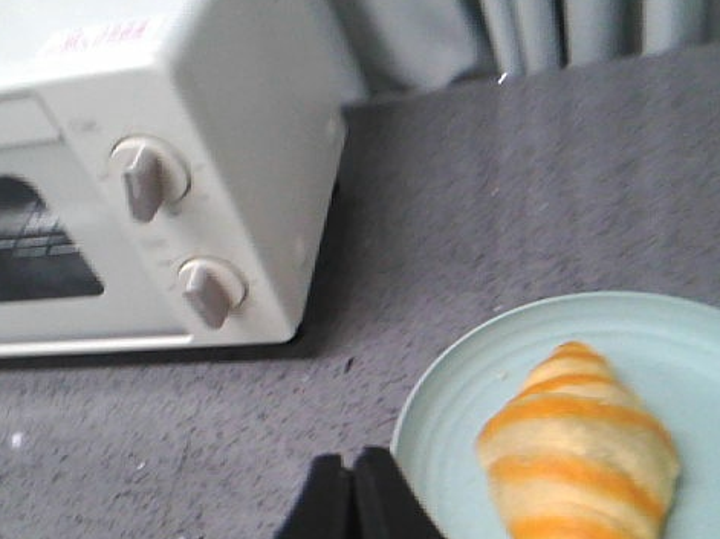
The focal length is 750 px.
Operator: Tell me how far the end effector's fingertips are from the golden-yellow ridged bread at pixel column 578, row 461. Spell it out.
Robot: twenty-one centimetres
